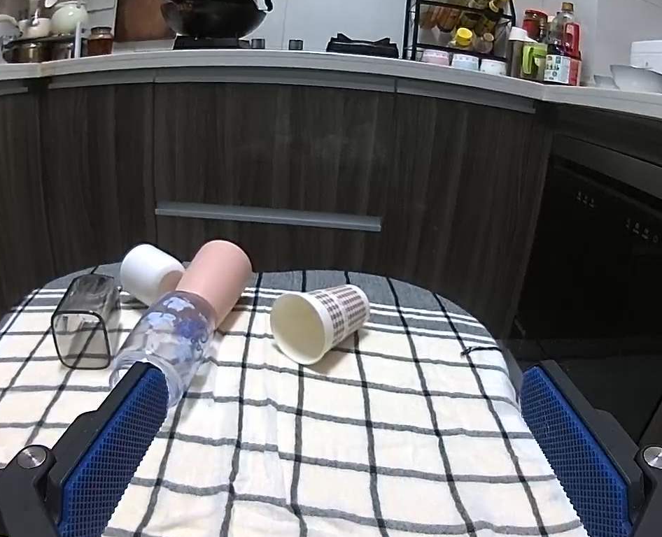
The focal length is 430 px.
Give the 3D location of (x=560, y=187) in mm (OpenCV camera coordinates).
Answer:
(524, -179, 874)

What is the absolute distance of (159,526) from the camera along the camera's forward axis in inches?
9.00

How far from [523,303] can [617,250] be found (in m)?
0.418

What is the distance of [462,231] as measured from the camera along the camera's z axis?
1.044 meters

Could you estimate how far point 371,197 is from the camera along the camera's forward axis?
1020 mm

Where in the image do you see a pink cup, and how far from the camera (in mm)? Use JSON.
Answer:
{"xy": [217, 279], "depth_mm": 451}

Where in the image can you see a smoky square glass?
(83,324)

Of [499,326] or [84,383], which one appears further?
[499,326]

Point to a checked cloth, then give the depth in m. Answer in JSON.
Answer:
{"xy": [337, 461], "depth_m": 0.305}

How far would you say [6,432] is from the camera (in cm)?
26.3

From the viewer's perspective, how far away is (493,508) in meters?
0.259

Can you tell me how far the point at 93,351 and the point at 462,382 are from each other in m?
0.374

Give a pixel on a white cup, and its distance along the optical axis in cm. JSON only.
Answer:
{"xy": [149, 273], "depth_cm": 45.6}

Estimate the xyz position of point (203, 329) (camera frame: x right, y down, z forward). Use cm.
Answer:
(-11.4, 5.6, 37.4)

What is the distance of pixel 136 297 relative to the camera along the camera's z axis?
1.556 feet

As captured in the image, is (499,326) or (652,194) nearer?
(652,194)

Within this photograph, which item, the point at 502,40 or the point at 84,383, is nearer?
the point at 84,383

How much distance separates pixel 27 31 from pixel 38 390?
5.106 feet

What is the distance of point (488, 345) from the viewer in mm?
464

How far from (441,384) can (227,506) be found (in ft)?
0.761

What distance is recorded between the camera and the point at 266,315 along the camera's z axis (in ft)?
1.631
